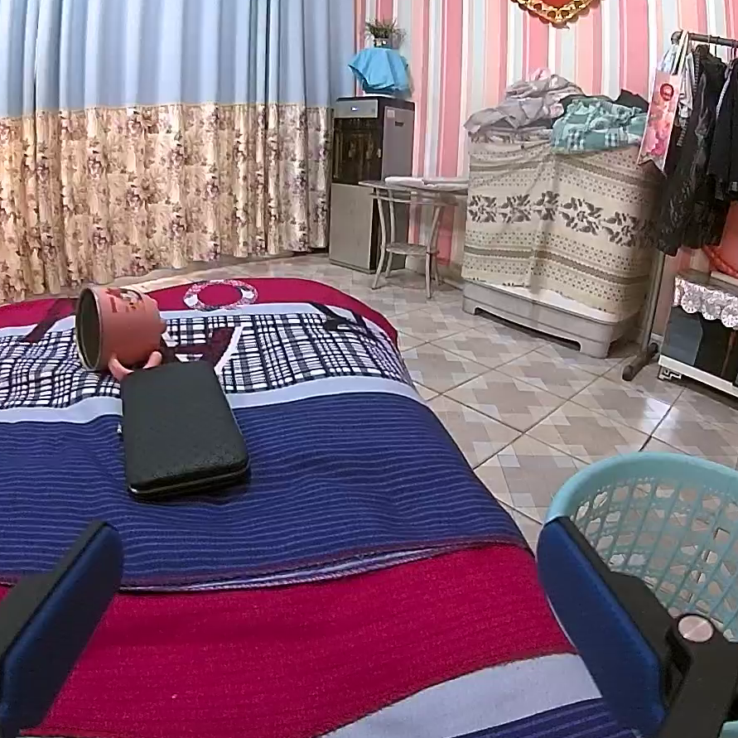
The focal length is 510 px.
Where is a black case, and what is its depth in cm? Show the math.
Pixel: (180, 428)
Edge pixels: (122, 438), (234, 417)
Size in the image = sqrt((234 - 122)^2 + (438 - 417)^2) = 114 px
Actual size: about 7.9 cm
Depth = focal length * actual size / size in the image = 510 * 7.9 / 114 = 35.3 cm
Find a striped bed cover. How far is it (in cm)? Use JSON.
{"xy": [332, 682], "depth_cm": 18.9}
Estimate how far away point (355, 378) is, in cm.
42.4
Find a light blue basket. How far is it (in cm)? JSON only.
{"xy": [714, 540], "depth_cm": 32.0}
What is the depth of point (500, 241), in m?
2.005
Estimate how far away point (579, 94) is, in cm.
171.4
